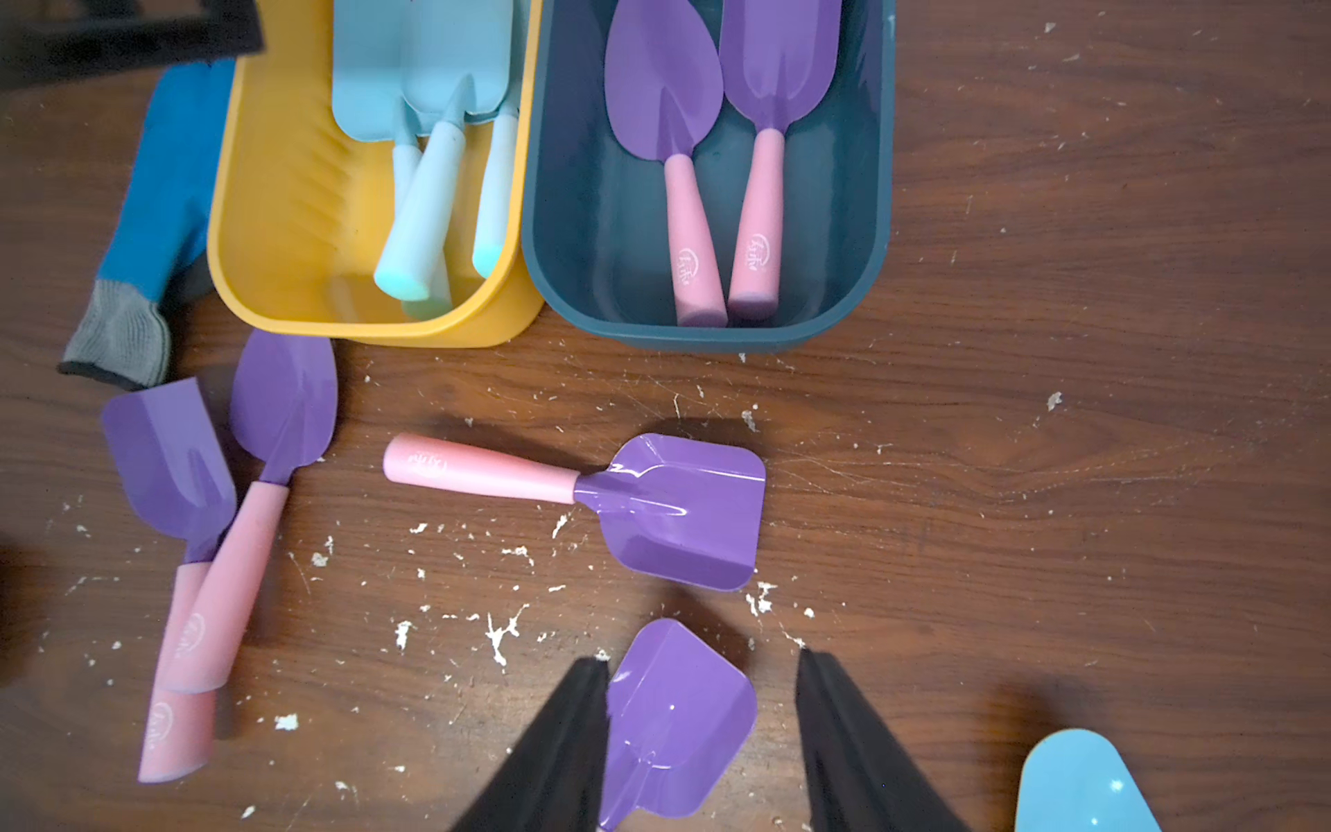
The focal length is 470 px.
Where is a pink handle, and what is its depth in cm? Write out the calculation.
Position in the image: (432, 463)
Endpoints: (385, 455), (574, 486)
Size in the image = √((574 - 385)² + (486 - 455)²) = 192 px
True size ≈ 10.3 cm
Distance from the camera = focal length · true size / size in the image = 470 · 10.3 / 192 = 25.2 cm
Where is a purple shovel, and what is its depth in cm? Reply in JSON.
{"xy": [778, 36], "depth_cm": 27.2}
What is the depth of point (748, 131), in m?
0.287
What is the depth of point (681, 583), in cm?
26.0
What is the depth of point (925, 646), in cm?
24.3
